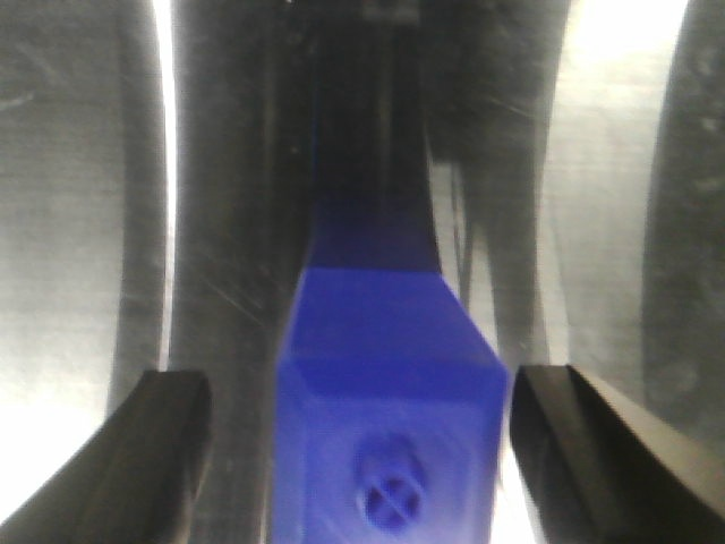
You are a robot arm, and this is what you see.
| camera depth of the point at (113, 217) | 15.6cm. |
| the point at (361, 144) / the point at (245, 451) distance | 9.6cm. |
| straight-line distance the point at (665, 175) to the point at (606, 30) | 4.2cm. |
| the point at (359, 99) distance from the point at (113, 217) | 7.5cm. |
